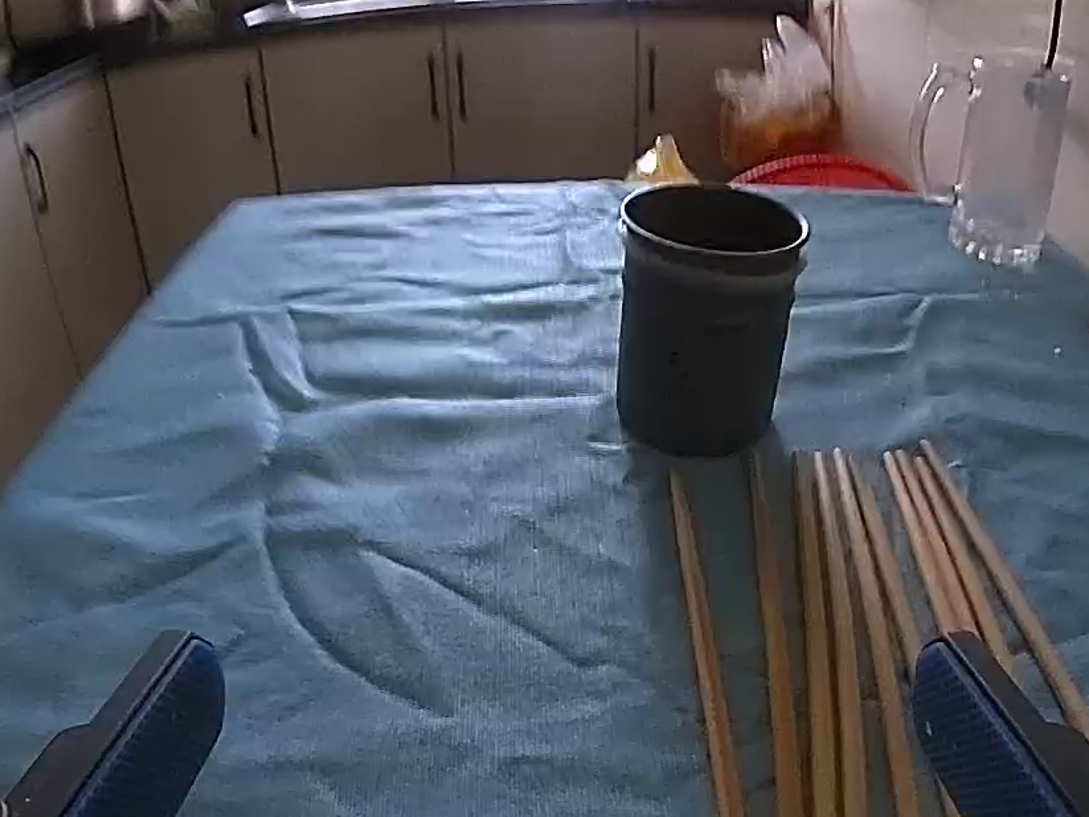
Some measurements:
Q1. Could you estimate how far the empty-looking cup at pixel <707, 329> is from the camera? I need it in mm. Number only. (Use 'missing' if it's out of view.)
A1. 323

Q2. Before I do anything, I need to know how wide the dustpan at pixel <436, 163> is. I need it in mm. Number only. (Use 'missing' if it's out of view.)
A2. missing

